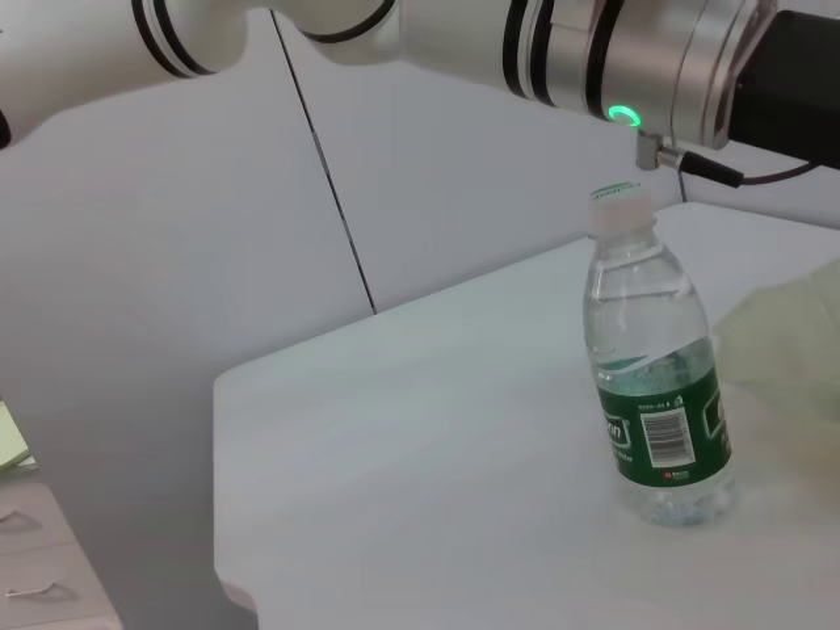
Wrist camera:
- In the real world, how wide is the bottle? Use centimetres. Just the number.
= 5.8
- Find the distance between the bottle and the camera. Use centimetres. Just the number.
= 38.6
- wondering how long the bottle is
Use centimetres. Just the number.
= 18.1
